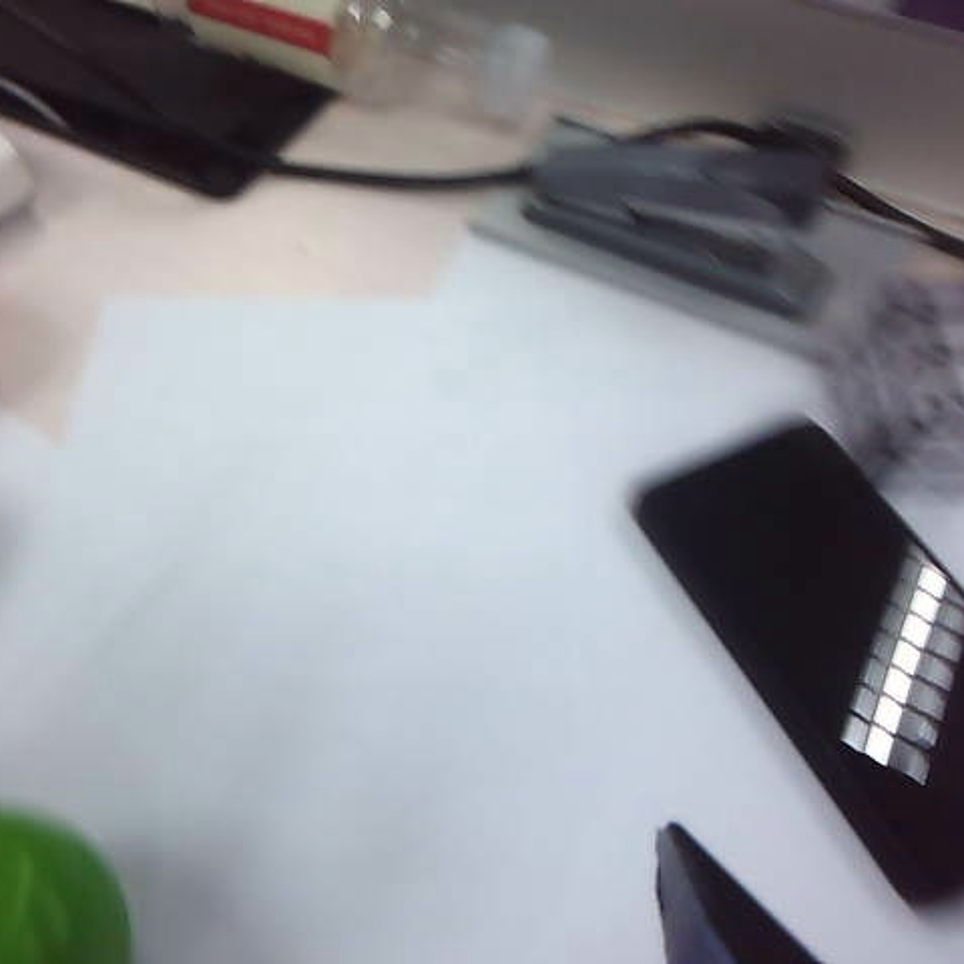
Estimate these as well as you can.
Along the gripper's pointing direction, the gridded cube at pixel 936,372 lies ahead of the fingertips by 22.2 cm.
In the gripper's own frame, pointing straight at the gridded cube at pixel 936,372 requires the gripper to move down.
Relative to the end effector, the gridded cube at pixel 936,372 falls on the right.
